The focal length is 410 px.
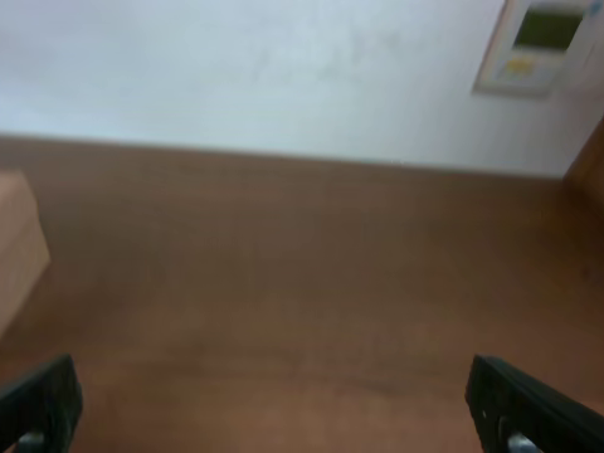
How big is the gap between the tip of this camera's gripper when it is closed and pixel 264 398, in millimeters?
243

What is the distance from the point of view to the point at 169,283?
1.300 ft

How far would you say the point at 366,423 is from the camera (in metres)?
0.312

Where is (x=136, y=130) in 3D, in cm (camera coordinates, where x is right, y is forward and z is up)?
(-25.9, 62.2, 15.1)

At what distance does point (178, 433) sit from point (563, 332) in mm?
376

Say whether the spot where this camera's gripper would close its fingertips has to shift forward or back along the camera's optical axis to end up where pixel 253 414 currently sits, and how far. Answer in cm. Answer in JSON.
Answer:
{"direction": "forward", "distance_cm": 20.8}

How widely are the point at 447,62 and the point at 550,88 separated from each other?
0.552 ft

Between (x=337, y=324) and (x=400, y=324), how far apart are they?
0.205 feet

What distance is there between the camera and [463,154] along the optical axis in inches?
27.52

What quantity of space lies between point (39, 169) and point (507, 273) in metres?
0.609

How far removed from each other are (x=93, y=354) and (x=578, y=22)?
2.349 ft

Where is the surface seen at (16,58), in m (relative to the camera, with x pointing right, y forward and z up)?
(-0.399, 0.542, 0.236)

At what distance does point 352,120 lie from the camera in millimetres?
646

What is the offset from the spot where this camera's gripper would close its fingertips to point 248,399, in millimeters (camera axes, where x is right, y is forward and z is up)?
(-35, 218, -99)

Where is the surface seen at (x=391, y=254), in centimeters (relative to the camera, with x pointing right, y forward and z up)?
(10.4, 48.4, -3.3)

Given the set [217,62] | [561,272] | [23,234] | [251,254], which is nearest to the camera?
[23,234]

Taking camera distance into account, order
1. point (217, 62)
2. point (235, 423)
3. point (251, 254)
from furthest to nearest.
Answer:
1. point (217, 62)
2. point (251, 254)
3. point (235, 423)

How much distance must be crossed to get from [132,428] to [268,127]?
0.473 metres

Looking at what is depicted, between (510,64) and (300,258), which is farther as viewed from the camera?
(510,64)

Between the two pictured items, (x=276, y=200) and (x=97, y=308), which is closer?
(x=97, y=308)

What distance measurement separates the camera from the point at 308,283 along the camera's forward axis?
0.425 metres

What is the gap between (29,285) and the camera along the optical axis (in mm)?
364

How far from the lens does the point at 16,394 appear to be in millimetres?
70

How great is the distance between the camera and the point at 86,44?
0.542m

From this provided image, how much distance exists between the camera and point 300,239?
1.589 ft

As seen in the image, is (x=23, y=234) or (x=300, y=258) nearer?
(x=23, y=234)

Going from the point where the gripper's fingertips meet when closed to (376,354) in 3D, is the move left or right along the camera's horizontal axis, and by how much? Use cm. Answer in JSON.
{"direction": "right", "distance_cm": 7.2}
